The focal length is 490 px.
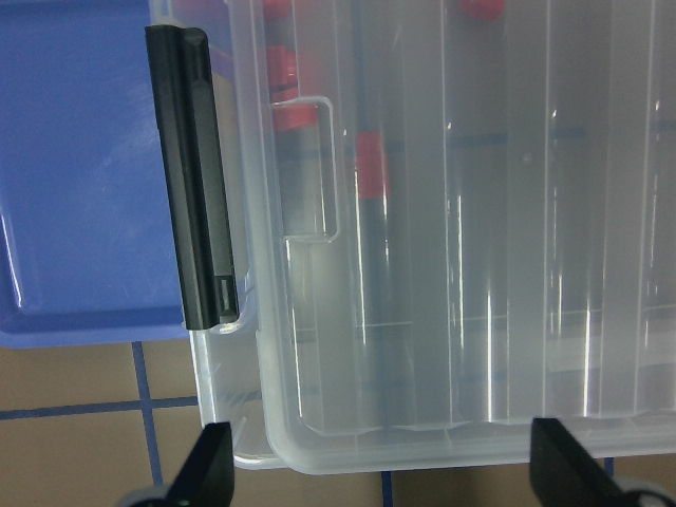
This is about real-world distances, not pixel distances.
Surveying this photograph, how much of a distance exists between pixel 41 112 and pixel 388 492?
50.7cm

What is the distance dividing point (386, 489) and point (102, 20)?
0.533 metres

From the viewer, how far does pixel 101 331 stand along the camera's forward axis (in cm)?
45.7

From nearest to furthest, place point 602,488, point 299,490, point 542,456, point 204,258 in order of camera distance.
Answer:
point 602,488 → point 542,456 → point 204,258 → point 299,490

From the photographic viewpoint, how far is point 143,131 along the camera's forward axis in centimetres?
45.0

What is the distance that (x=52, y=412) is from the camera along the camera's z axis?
0.500 m

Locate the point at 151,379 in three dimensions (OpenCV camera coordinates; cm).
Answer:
(-19.1, 12.5, 49.5)

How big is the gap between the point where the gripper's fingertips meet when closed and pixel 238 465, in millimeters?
190

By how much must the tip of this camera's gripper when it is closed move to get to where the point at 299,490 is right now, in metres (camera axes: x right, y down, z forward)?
(-0.056, 0.192, 0.359)

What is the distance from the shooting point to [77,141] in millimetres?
450

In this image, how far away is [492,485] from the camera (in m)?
0.523

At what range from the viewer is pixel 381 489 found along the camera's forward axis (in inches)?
20.54

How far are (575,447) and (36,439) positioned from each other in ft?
1.812

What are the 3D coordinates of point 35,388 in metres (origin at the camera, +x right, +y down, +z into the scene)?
(-0.309, 0.134, 0.495)

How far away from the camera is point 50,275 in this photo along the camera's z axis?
0.471 m

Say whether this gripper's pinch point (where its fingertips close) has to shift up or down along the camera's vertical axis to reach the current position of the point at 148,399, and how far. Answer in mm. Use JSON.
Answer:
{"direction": "down", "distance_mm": 90}

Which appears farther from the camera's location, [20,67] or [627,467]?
[627,467]

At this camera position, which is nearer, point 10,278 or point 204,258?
point 204,258

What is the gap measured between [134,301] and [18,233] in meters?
0.124

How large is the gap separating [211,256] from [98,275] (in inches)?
9.05

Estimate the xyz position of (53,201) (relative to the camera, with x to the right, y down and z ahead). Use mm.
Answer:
(-270, -51, 459)

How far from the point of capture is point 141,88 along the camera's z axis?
44.3cm

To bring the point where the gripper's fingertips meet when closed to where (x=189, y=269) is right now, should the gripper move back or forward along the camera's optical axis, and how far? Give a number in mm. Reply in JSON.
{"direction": "forward", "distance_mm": 136}

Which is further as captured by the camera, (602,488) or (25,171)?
(25,171)

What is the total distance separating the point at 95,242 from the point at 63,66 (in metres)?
0.161

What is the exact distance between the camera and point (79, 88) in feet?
1.450

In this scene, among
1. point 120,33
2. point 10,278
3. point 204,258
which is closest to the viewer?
point 204,258
